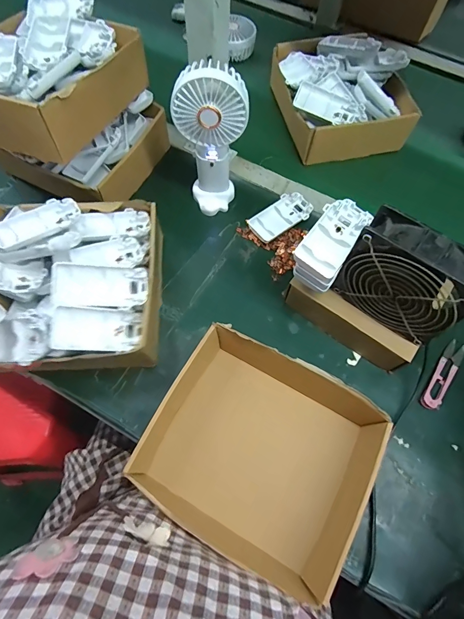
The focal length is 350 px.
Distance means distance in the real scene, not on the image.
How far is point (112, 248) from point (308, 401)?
303 mm

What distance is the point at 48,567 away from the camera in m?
0.23

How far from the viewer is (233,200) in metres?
0.53

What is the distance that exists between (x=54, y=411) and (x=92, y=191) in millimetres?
439

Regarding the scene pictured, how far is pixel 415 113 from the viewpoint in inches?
21.21

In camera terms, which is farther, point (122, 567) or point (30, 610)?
point (122, 567)

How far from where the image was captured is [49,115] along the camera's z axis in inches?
14.57

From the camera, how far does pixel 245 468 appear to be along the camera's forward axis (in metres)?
0.41

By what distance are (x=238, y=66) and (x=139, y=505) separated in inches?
29.59

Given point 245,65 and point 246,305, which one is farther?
point 245,65

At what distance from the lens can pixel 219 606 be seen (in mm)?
236

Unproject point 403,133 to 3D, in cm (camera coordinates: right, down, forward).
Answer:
(27.6, -28.4, 56.2)

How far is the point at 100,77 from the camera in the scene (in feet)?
1.40

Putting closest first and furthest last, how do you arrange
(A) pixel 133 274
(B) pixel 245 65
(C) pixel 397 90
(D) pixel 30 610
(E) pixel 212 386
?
(D) pixel 30 610 → (A) pixel 133 274 → (E) pixel 212 386 → (C) pixel 397 90 → (B) pixel 245 65

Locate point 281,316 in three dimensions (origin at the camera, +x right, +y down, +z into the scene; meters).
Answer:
(0.066, 0.009, 0.469)

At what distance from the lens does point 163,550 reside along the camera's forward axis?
0.884ft

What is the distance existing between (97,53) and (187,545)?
21.40 inches

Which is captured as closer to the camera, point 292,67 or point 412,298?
point 412,298

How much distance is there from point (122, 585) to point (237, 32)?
0.81 meters

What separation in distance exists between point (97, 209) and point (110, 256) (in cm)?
7.1

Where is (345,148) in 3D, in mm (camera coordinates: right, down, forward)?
(184, -261, 567)

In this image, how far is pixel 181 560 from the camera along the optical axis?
26.7cm

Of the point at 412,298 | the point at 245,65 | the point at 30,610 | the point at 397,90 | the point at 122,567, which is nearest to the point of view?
the point at 30,610
